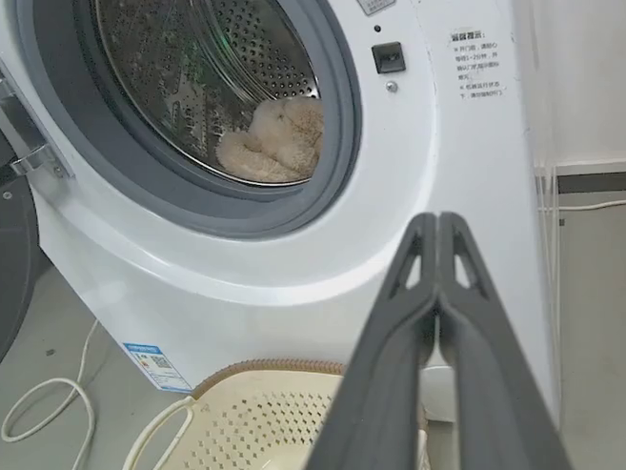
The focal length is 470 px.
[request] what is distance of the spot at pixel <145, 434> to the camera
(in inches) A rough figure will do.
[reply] Roughly 23 inches.
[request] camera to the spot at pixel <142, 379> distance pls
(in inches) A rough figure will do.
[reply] About 36 inches from the camera.
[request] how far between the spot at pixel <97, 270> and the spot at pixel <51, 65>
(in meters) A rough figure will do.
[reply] Roughly 0.26 meters.
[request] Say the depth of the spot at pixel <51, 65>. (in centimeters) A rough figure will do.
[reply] The depth is 50 centimeters.
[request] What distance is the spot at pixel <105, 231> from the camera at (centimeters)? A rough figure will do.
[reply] The camera is 62 centimeters from the spot at pixel <105, 231>.
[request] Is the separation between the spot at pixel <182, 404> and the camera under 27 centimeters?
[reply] No
